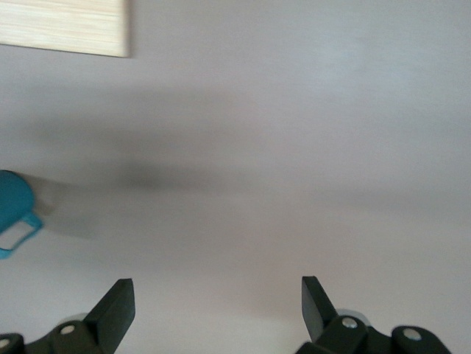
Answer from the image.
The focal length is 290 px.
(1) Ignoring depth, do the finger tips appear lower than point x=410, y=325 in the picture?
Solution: no
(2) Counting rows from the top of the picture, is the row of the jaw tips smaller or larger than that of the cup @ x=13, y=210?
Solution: larger
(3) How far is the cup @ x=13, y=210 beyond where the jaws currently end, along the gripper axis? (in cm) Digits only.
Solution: 19.3
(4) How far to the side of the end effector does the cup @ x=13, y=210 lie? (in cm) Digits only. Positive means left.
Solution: +26.8
